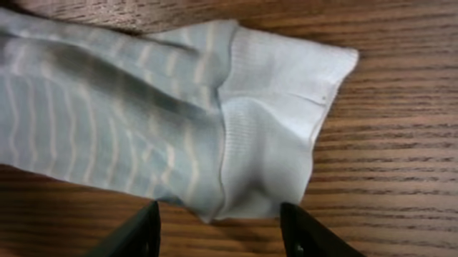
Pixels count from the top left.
the white ribbed cuff at (275,143) gripper-relative location (millimeters; count right and down and forward as positive): [+18, -32, +1]
